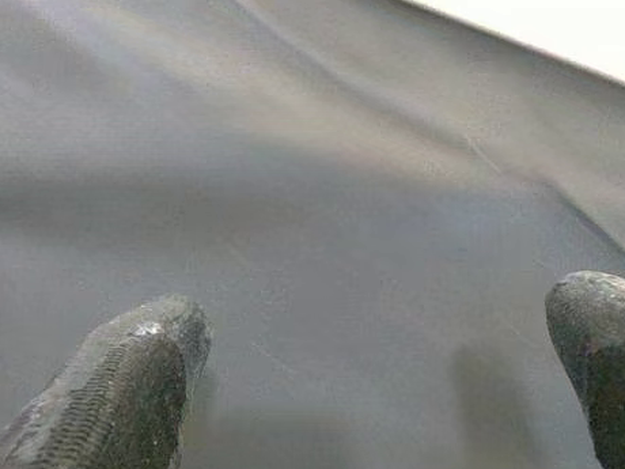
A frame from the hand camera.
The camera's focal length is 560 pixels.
What's the depth of the point at column 563, row 318 in this frame in centimeters? Reply in plain English. -> The point at column 563, row 318 sits about 9.0 cm away.
Given the point at column 417, row 385 and the point at column 584, row 273, return the one closer to the camera. Reply in plain English. -> The point at column 584, row 273 is nearer the lens.
Determine whether the point at column 159, row 457 is positioned farther from the camera than the point at column 432, row 454. -> No.
Report the depth value at the point at column 359, row 352. [centimeters] Reply in plain English. -> Maybe 14.8 cm.
What is the distance between the camera and the point at column 345, row 438 in centimeters? Reply in plain English. -> I'd say 12.9 cm.
